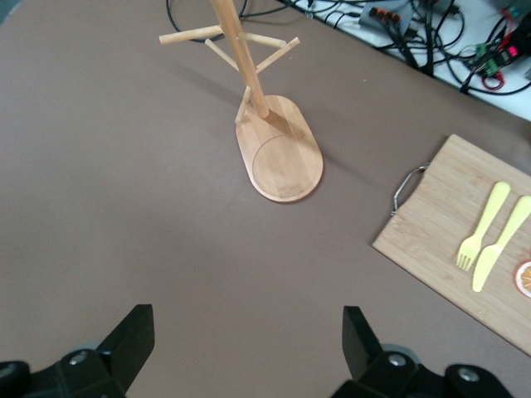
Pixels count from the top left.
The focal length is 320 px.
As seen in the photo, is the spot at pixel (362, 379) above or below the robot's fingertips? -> Below
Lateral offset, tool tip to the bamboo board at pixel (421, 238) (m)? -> Right by 0.258 m
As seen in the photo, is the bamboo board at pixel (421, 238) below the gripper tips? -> No
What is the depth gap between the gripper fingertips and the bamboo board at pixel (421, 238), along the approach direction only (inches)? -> 14.0 in
